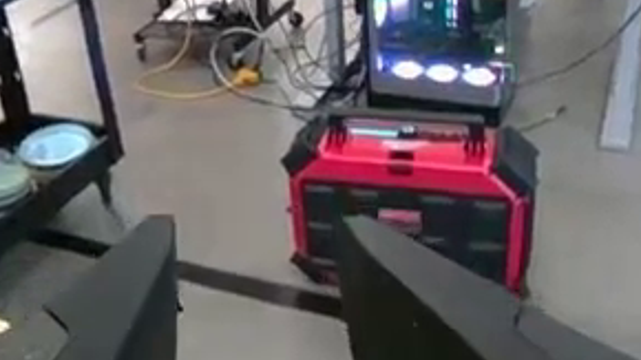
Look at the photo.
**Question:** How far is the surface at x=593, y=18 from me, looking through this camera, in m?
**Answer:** 3.35 m

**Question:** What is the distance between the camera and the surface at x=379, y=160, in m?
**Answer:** 1.61 m

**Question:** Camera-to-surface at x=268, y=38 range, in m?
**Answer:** 3.30 m

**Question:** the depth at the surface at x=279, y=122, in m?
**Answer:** 2.65 m

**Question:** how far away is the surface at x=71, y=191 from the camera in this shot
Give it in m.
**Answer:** 1.98 m

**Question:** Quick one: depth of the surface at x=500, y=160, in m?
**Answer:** 1.58 m

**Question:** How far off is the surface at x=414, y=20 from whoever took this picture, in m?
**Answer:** 2.53 m

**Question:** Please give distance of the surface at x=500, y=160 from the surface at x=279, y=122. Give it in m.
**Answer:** 1.20 m

